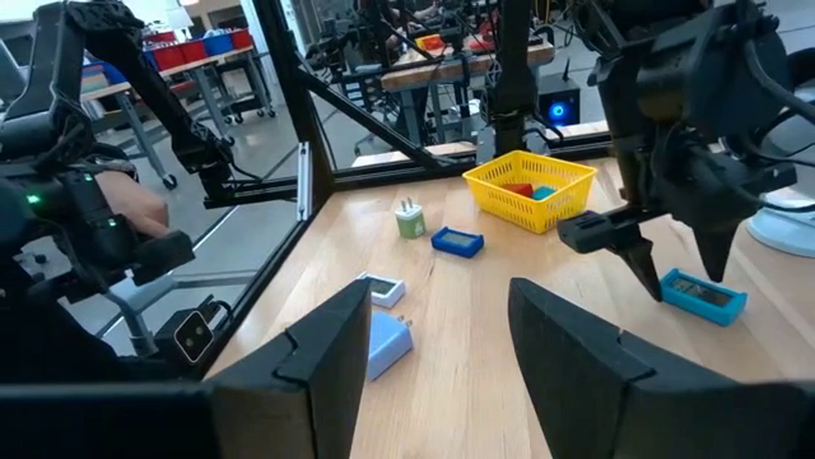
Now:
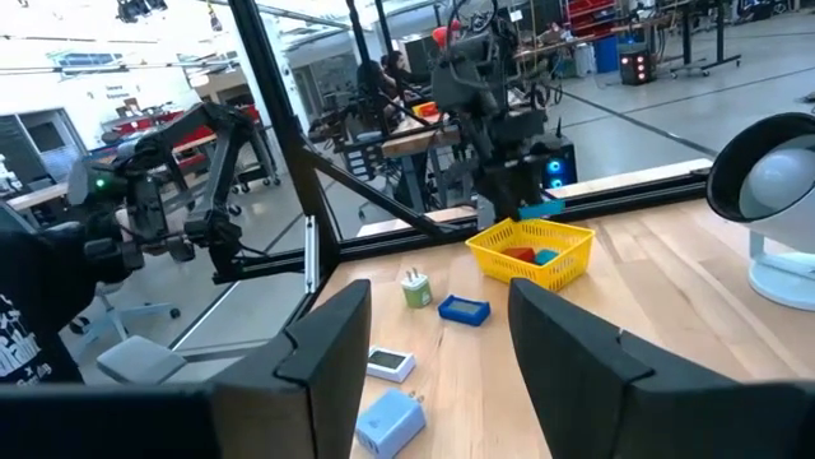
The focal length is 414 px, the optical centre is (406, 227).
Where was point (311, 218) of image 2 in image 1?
[305, 145]
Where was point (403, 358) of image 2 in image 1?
[393, 285]
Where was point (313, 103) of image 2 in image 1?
[311, 30]
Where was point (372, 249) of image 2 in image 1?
[367, 179]
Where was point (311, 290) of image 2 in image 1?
[303, 217]
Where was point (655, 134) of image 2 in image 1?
hidden
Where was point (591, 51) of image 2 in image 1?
out of view
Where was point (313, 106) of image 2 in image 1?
[310, 33]
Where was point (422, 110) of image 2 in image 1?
[425, 42]
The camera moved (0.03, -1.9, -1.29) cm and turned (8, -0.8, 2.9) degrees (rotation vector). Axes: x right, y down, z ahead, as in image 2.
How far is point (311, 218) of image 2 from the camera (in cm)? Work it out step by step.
Match in image 1: (305, 145)
Lens distortion: small
Without the rotation = (305, 145) rotated by (-8, 0.8, -2.9) degrees = (310, 209)
Shift in y = 209 - 218 = -9 px, too small to triangulate
Estimated depth ≈ 80.4 cm
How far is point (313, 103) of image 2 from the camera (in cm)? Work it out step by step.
Match in image 1: (311, 30)
Lens distortion: small
Without the rotation = (311, 30) rotated by (-8, 0.8, -2.9) degrees = (314, 102)
Shift in x = 314 - 313 = 1 px, too small to triangulate
Estimated depth ≈ 478.7 cm
